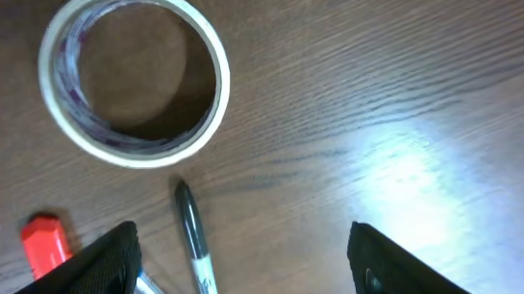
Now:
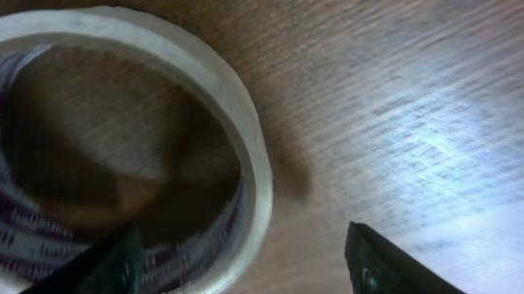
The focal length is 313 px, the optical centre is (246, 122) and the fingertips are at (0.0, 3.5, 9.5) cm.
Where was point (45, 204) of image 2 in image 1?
[94, 104]
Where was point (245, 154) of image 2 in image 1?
[215, 55]
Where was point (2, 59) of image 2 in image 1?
[102, 4]
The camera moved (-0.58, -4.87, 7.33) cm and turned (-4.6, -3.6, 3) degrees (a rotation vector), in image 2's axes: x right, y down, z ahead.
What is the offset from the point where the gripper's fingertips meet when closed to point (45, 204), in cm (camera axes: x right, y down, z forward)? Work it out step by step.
In image 1: (94, 104)
Lens distortion: small
With the camera's turn undone = (94, 104) rotated by (4.6, 3.6, -3) degrees = (115, 87)
Parallax in y = 87 - 204 = -117 px
Pixels from centre = 87 - 122 = -35 px
Depth = (focal length * move down - pixels from centre * move ahead) / parallax = (313 * (-4.87) - (-35) * 7.33) / (-117) = (-1524.31 - (-256.55)) / (-117) = -1267.76 / (-117) = 10.8 cm
Right of the camera = (x - centre x) * depth / focal length = (45 - 246) * 10.8 / 313 = -6.9 cm
Down from the camera = (y - centre y) * depth / focal length = (204 - 122) * 10.8 / 313 = 2.8 cm
Offset = (right, down, depth) - fingertips = (-6.9, 2.8, 10.8) - (0.0, 3.5, 9.5) = (-6.9, -0.7, 1.3) cm
Between the fingers? no
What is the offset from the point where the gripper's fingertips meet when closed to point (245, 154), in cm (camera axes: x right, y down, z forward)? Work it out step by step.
In image 1: (215, 55)
Lens distortion: small
With the camera's turn undone = (215, 55) rotated by (4.6, 3.6, -3) degrees = (230, 30)
Parallax in y = 30 - 154 = -124 px
Pixels from centre = 30 - 122 = -92 px
Depth = (focal length * move down - pixels from centre * move ahead) / parallax = (313 * (-4.87) - (-92) * 7.33) / (-124) = (-1524.31 - (-674.36)) / (-124) = -849.95 / (-124) = 6.9 cm
Right of the camera = (x - centre x) * depth / focal length = (245 - 246) * 6.9 / 313 = 0.0 cm
Down from the camera = (y - centre y) * depth / focal length = (154 - 122) * 6.9 / 313 = 0.7 cm
Offset = (right, down, depth) - fingertips = (0.0, 0.7, 6.9) - (0.0, 3.5, 9.5) = (0.0, -2.8, -2.6) cm
Between the fingers? no
